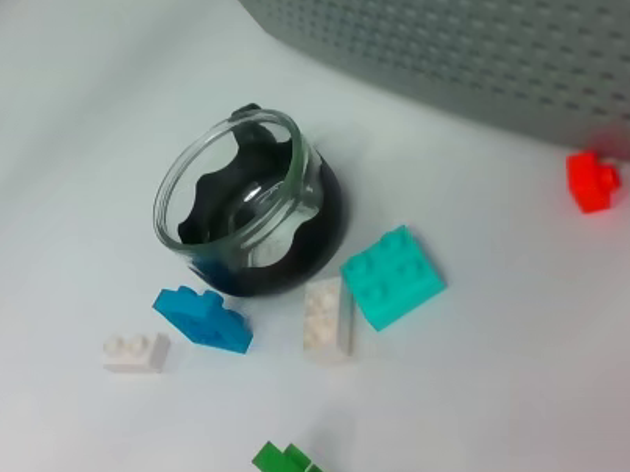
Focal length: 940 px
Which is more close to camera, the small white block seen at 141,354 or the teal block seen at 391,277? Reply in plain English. The teal block sits closer.
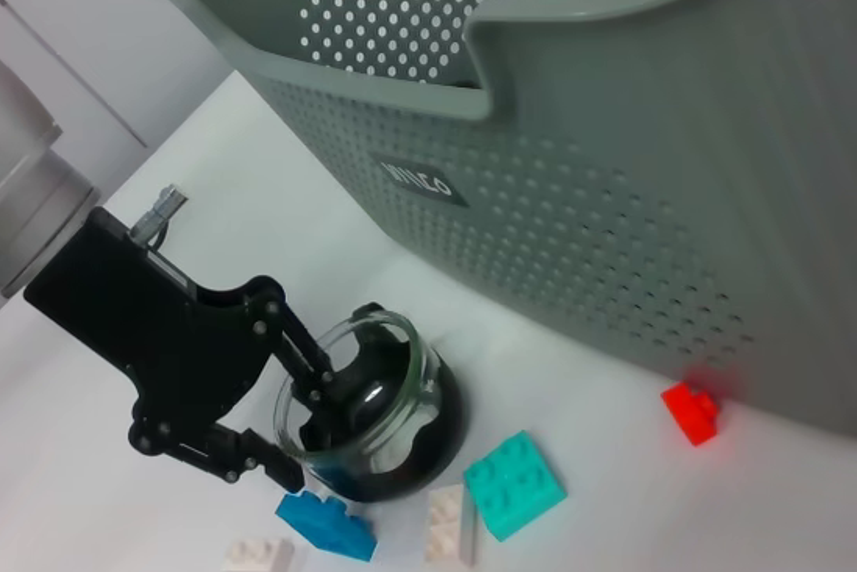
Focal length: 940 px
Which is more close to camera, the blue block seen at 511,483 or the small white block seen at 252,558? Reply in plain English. The blue block sits closer.
